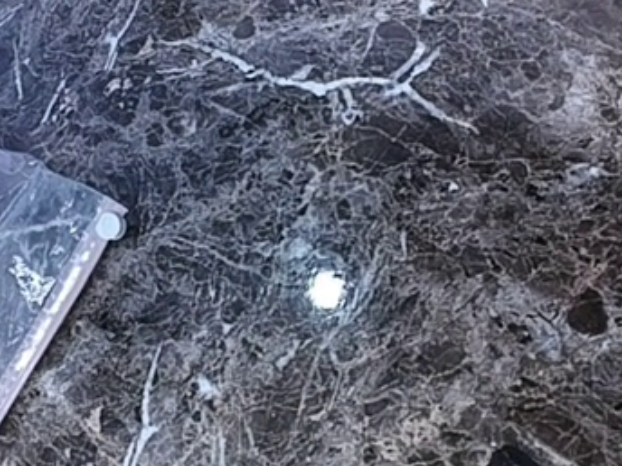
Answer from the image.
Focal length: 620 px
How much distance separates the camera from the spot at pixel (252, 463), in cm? 26.6 cm
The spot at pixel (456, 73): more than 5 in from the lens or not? Yes
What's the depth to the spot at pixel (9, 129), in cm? 46.2 cm
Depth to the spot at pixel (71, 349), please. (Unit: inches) 13.6 in
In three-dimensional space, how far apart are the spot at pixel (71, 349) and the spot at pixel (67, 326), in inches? 0.6 in
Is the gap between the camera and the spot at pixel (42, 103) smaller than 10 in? No
